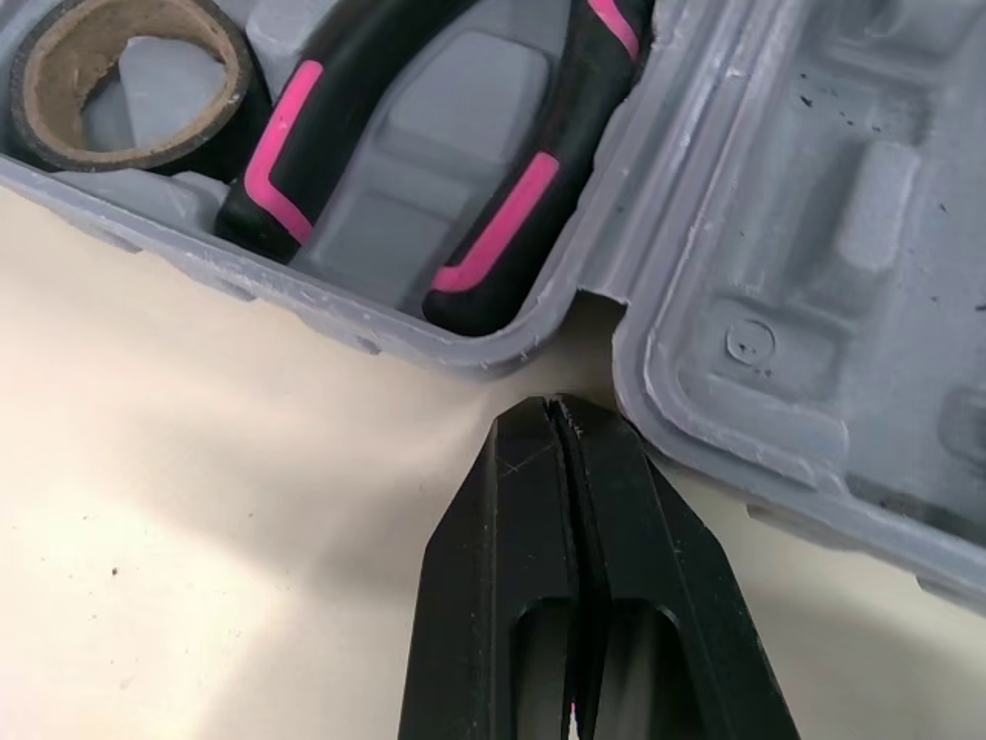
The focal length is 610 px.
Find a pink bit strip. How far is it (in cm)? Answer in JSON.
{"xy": [459, 278], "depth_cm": 9.0}
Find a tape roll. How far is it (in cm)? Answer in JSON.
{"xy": [77, 45], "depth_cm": 11.1}
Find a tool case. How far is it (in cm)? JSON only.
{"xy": [778, 216], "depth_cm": 9.7}
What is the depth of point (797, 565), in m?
0.088
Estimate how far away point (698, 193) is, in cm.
8.8
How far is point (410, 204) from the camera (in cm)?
10.1
